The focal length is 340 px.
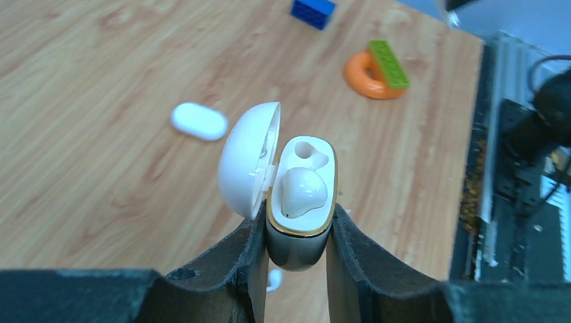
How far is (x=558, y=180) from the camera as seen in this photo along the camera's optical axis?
1.591 ft

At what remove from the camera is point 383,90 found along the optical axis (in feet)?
1.650

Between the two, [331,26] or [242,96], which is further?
[331,26]

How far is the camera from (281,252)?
0.360 feet

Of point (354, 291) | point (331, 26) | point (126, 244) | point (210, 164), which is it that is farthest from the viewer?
point (331, 26)

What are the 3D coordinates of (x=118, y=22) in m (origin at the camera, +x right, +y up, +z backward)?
(-0.241, 0.202, -0.501)

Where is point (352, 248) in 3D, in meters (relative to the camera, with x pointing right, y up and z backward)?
(0.019, -0.025, -0.094)

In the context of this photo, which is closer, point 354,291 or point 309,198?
point 354,291

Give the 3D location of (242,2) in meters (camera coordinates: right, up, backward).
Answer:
(-0.071, 0.267, -0.574)

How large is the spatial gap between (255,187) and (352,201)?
0.325m

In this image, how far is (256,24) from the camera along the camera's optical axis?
552 mm

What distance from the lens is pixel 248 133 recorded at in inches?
4.27

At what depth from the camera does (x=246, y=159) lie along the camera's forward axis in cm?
10.2

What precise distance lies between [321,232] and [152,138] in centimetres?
35.5

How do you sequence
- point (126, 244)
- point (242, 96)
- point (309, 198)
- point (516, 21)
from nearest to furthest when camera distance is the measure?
1. point (309, 198)
2. point (126, 244)
3. point (242, 96)
4. point (516, 21)

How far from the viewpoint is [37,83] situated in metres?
0.425

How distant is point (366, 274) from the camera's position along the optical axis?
7.5 centimetres

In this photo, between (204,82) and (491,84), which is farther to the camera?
(491,84)

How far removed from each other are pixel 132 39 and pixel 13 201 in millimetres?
261

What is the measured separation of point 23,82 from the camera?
0.422 meters

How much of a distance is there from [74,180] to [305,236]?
0.354 m

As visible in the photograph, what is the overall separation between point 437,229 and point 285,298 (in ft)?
0.694

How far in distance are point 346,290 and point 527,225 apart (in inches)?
18.56
